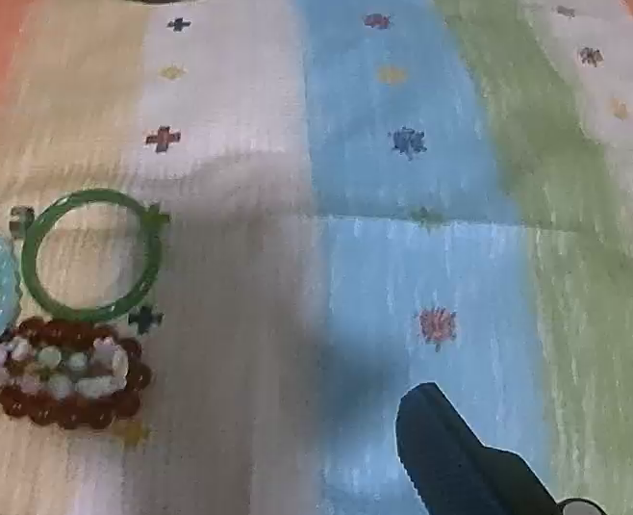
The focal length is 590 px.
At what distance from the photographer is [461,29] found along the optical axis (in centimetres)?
42.1

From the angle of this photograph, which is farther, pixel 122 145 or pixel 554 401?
pixel 122 145

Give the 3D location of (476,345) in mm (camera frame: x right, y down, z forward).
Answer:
(81, 43, 284)

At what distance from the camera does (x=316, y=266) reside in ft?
0.960

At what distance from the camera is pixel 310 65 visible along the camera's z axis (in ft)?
1.229

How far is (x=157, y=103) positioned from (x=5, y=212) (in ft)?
0.376

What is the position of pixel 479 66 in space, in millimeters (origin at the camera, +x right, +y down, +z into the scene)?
(122, -132, 399)

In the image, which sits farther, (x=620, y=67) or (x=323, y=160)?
(x=620, y=67)

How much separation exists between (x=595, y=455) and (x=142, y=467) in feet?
0.713

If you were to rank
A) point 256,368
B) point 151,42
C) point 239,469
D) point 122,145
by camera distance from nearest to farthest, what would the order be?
point 239,469, point 256,368, point 122,145, point 151,42

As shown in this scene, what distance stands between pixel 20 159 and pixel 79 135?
0.125 feet

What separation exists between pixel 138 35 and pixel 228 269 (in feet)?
0.653

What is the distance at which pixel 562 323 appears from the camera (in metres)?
0.298

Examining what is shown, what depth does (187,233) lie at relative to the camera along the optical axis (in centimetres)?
29.6

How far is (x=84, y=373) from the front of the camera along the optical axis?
25.1 cm

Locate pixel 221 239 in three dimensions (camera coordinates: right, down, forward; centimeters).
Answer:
(-4.8, -0.9, 29.6)

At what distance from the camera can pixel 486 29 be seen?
0.428 m

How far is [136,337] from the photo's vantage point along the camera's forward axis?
0.872 feet

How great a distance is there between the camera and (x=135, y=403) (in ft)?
0.816

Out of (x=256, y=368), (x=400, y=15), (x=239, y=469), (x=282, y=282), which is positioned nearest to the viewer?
(x=239, y=469)

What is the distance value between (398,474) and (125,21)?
1.123ft

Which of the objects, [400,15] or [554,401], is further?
[400,15]
